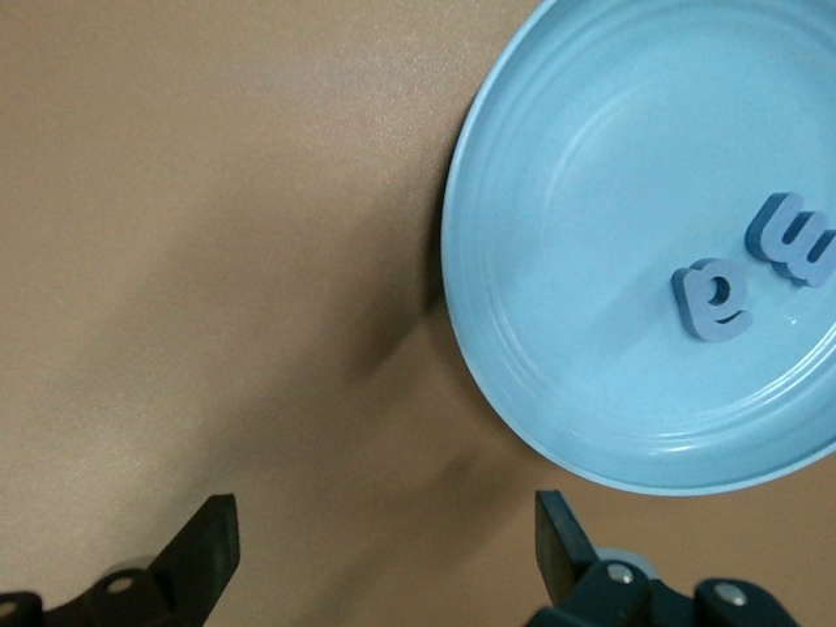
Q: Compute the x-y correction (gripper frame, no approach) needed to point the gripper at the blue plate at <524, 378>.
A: 2.0 in right; 1.3 in up.
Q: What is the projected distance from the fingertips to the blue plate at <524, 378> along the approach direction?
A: 1.2 in.
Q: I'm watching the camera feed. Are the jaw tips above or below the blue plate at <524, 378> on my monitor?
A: Below.
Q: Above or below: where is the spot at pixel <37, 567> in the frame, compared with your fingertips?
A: Below.
